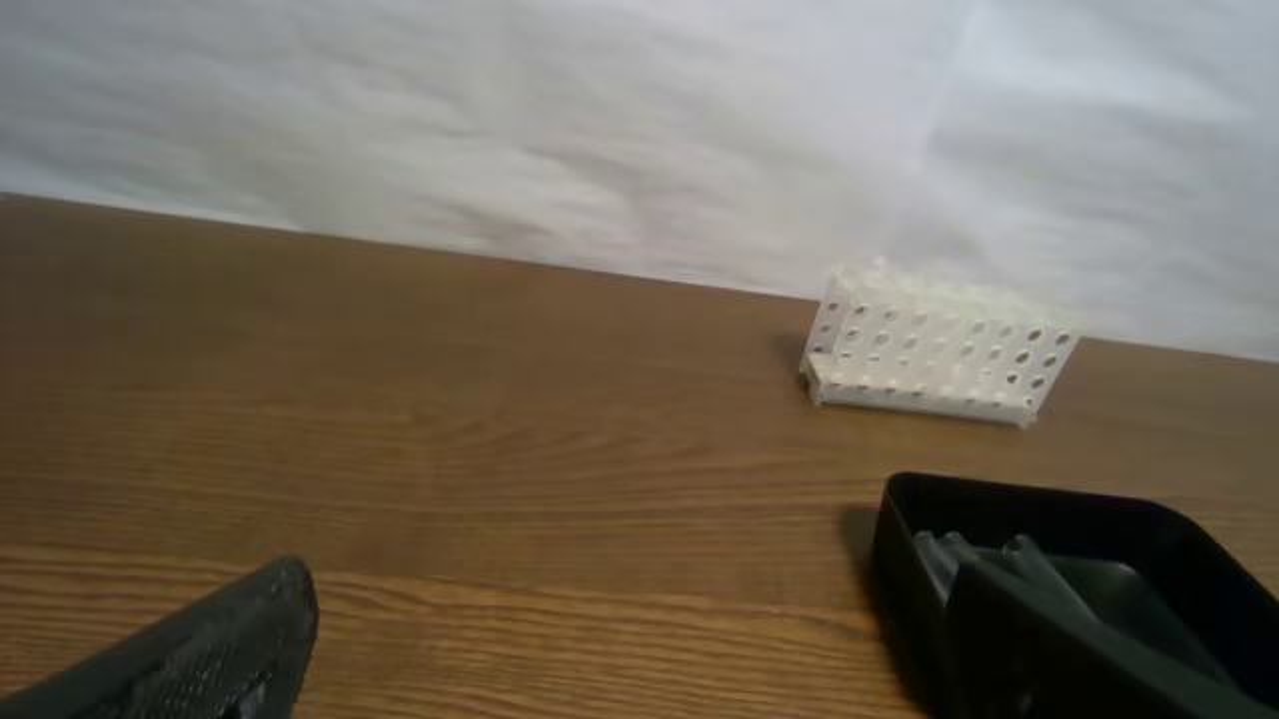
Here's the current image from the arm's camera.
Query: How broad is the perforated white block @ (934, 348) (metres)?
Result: 0.097 m.
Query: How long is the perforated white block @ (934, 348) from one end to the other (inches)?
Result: 7.4 in.
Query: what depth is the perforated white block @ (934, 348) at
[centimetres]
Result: 47.2 cm.
